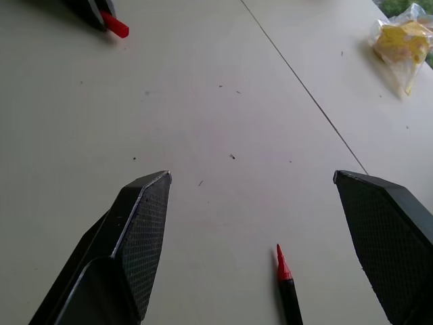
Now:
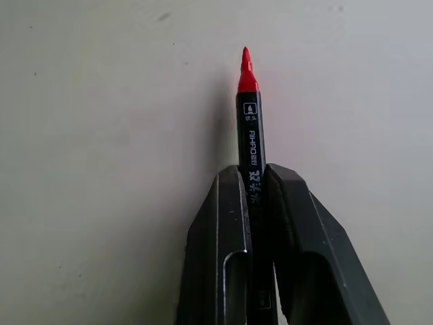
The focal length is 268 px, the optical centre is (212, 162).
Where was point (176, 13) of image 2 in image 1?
[198, 170]
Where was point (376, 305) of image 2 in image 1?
on the gripper
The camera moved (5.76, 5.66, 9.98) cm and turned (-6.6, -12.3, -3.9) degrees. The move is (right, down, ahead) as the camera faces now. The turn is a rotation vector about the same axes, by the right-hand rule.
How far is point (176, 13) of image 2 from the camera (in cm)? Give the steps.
In image 1: (198, 170)
Lens distortion: small
Without the rotation = (198, 170) rotated by (6.6, 12.3, 3.9) degrees = (257, 140)
Disparity in y = 140 - 13 = 127 px
Pixels from centre = 140 - 162 = -22 px
Depth = (focal length * move down - pixels from centre * move ahead) / disparity = (268 * 5.66 - (-22) * 9.98) / 127 = (1516.88 - (-219.56)) / 127 = 1736.44 / 127 = 13.7 cm
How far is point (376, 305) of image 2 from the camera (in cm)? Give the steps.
In image 1: it moves with the camera, so can't triangulate
Estimated depth ~ 5.3 cm
